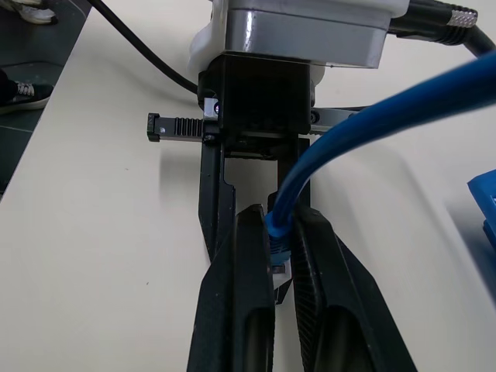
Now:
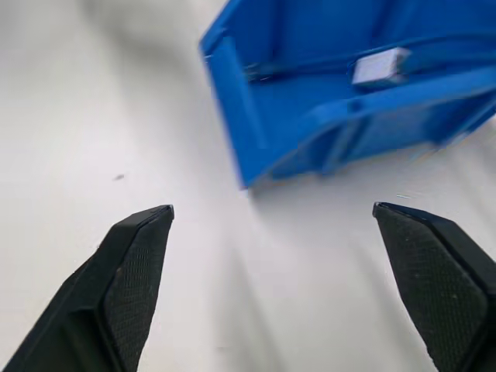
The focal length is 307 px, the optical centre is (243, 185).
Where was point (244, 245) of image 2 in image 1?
out of view
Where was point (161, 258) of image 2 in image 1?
on the gripper
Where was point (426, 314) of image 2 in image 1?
on the gripper
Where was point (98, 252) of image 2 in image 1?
on the gripper
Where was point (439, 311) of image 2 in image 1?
on the gripper
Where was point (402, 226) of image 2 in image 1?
on the gripper
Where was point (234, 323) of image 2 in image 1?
out of view
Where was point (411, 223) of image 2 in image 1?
on the gripper
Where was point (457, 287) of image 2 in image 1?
on the gripper
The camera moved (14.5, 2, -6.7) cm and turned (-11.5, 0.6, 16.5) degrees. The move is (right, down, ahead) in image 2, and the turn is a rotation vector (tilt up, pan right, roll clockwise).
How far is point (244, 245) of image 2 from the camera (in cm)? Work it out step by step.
Same point in image 1: out of view, so can't triangulate
Estimated depth: about 19.3 cm
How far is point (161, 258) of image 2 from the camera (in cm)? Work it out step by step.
Same point in image 1: it moves with the camera, so can't triangulate
Estimated depth: about 9.2 cm
